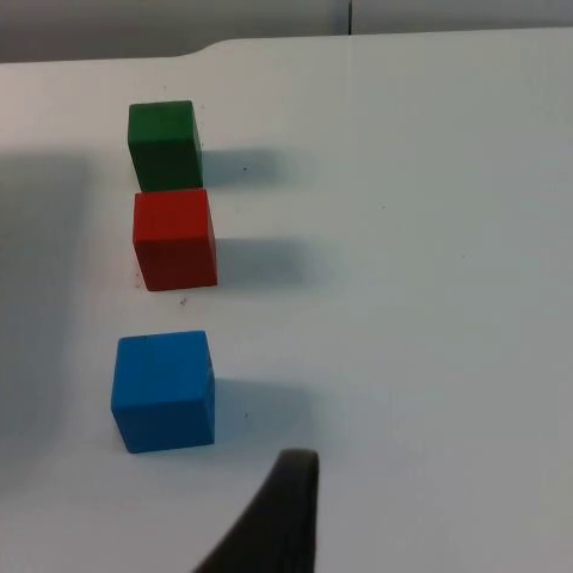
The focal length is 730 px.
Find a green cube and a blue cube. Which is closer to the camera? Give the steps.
Green cube: pixel (164, 142), depth ~ 55.0 cm
Blue cube: pixel (164, 396), depth ~ 39.8 cm
Comparison: 39.8 < 55.0
Answer: blue cube
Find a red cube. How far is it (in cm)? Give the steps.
Pixel: (174, 244)
Edges: (169, 191), (178, 288)
Apparent span = sqrt((178 - 169)**2 + (288 - 191)**2) = 97 px
True span ~ 6.8 cm
Depth = focal length * true span / apparent span = 730 * 6.8 / 97 = 51.2 cm
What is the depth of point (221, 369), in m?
0.473
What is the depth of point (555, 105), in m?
0.679
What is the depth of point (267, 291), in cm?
51.9
